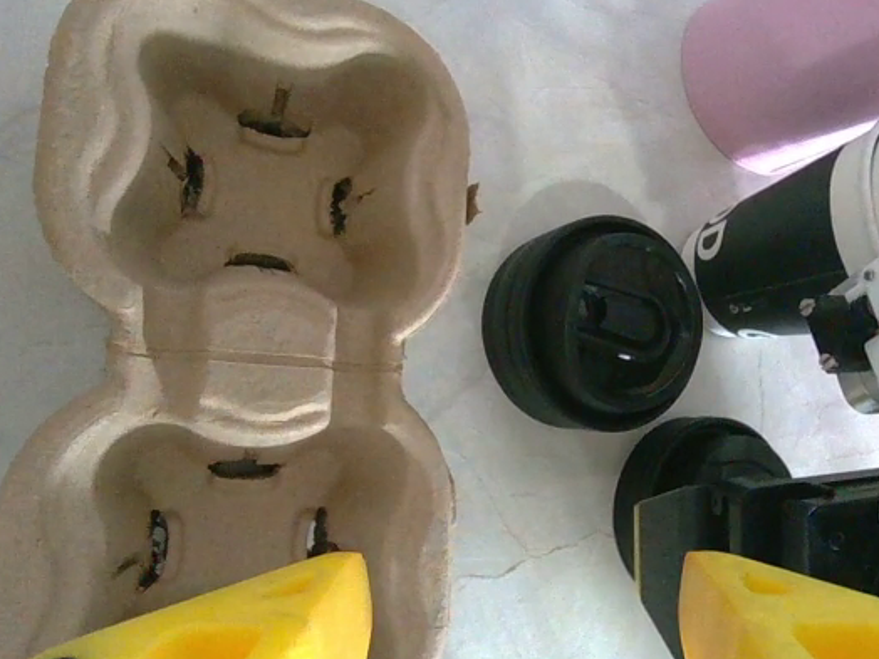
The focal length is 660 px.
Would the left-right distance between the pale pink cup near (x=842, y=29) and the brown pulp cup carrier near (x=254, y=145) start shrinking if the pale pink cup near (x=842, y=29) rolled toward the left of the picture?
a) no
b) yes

b

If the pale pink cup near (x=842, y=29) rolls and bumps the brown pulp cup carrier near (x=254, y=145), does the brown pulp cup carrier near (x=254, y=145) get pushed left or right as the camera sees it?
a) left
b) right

a

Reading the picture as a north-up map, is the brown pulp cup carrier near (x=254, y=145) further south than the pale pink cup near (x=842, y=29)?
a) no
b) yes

b

